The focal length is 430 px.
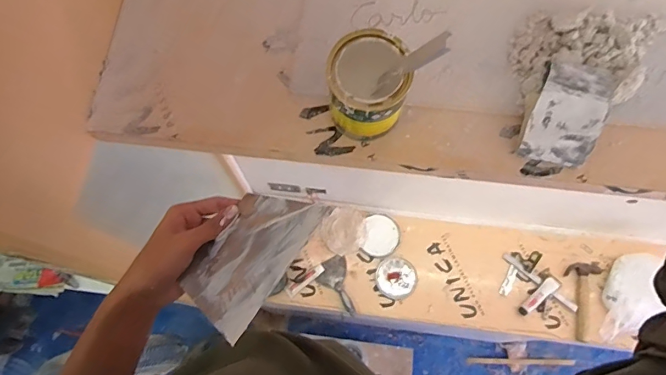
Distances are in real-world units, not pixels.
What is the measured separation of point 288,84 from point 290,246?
1.148 feet

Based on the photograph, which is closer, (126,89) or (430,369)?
(126,89)

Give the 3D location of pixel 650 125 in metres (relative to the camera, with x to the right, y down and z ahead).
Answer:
(0.463, -0.091, 0.619)

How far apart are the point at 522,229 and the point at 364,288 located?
65.9cm

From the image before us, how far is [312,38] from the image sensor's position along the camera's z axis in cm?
68.3

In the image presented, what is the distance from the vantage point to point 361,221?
1689 mm

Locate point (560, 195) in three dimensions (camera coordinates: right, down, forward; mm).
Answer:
(869, 30, 1624)

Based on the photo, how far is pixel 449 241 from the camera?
167.9 cm

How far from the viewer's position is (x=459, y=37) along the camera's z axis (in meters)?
0.67

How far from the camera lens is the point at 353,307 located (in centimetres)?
161.2

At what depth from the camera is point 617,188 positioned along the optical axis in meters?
0.61

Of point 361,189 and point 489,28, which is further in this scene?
point 361,189

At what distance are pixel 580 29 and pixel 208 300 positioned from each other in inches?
24.55

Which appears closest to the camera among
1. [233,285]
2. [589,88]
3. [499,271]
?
[233,285]

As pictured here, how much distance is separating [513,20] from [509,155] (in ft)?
0.73

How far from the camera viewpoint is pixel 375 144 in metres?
0.63

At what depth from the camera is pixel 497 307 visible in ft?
5.25

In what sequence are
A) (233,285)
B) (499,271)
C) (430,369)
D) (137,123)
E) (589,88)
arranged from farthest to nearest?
(430,369) > (499,271) > (137,123) > (589,88) > (233,285)

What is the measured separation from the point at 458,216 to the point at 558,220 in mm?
371

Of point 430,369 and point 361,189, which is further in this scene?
point 430,369

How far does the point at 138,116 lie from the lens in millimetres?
650

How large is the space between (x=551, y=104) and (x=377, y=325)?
6.600 feet

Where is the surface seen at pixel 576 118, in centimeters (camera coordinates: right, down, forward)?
(33.1, -9.4, 57.7)
